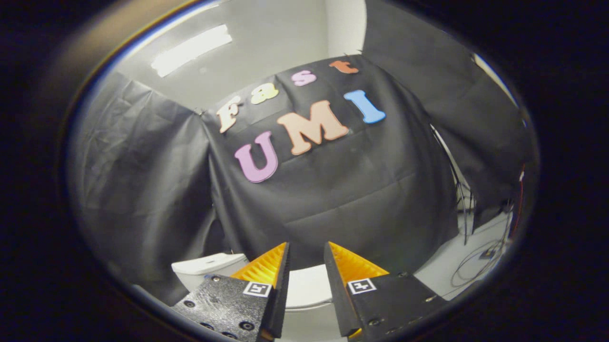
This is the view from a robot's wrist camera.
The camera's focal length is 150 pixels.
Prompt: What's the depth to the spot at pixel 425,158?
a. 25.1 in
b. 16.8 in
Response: a

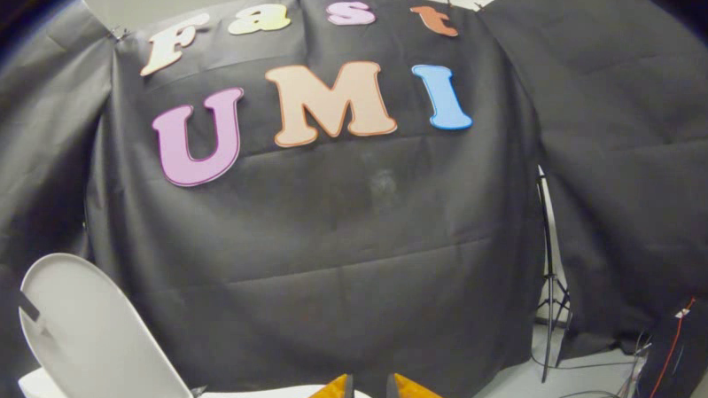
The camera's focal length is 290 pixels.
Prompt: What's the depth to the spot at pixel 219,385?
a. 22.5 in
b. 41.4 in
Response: a

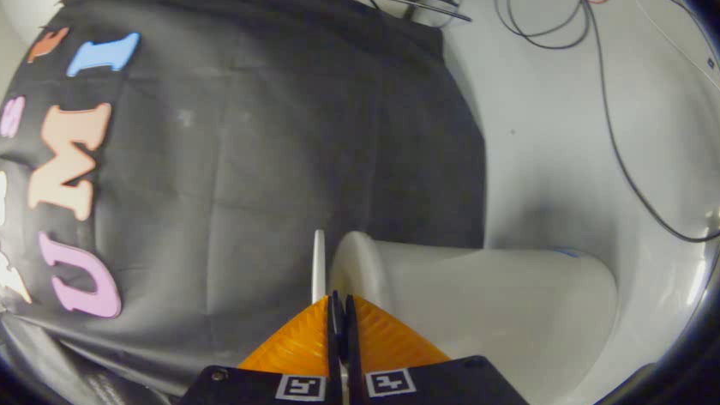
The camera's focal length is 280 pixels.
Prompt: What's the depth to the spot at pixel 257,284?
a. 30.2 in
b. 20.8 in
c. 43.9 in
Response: b

